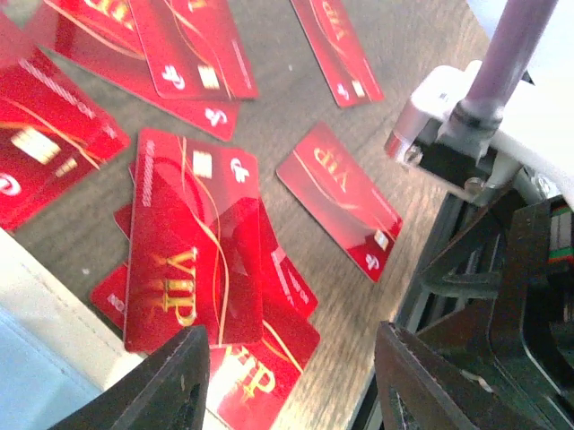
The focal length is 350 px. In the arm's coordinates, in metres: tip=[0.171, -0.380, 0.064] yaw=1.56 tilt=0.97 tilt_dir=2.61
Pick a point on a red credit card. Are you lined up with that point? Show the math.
Red credit card: at (324, 18)
Where the gripper would land if lowered straight down: (212, 347)
Offset right in the image ~ 0.061 m
Offset up in the image ~ 0.211 m
Image right, in the arm's axes = (cos(yaw), sin(yaw)) = (cos(1.56), sin(1.56)) = (0.011, 1.000)
Image up, in the arm's axes = (-sin(yaw), cos(yaw)) = (-1.000, 0.011)
Move = offset right * image right + offset up * image up = 0.061 * (0.011, 1.000) + 0.211 * (-1.000, 0.011) = (-0.210, 0.063) m
Target = tip + move = (0.171, -0.380) + (-0.210, 0.063) = (-0.039, -0.317) m
Length of the move = sqrt((-0.210)**2 + 0.063**2) = 0.219 m
Lined up (within 0.02 m)? 0.219 >= 0.02, so no
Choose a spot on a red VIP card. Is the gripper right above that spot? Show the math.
Red VIP card: at (321, 174)
Where the gripper would land if lowered straight down: (212, 347)
Offset right in the image ~ 0.056 m
Offset up in the image ~ 0.091 m
Image right, in the arm's axes = (cos(yaw), sin(yaw)) = (cos(1.56), sin(1.56)) = (0.011, 1.000)
Image up, in the arm's axes = (-sin(yaw), cos(yaw)) = (-1.000, 0.011)
Move = offset right * image right + offset up * image up = 0.056 * (0.011, 1.000) + 0.091 * (-1.000, 0.011) = (-0.090, 0.057) m
Target = tip + move = (0.171, -0.380) + (-0.090, 0.057) = (0.081, -0.323) m
Length of the move = sqrt((-0.090)**2 + 0.057**2) = 0.107 m
Lined up (within 0.02 m)? 0.107 >= 0.02, so no
